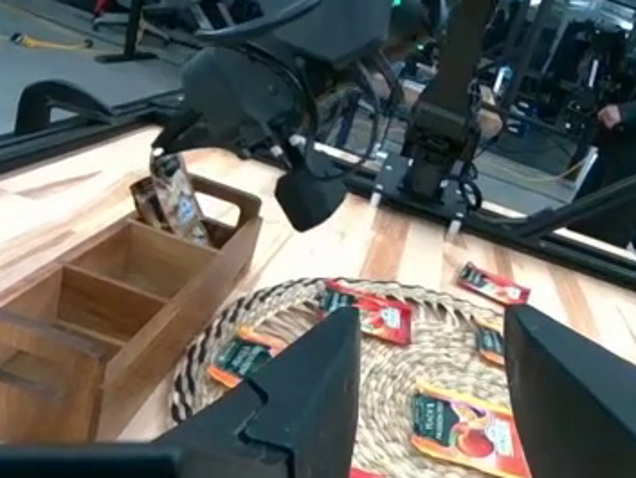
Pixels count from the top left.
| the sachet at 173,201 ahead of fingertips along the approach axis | 30 cm |
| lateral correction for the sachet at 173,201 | left |
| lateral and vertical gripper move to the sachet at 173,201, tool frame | left by 16 cm, down by 6 cm |
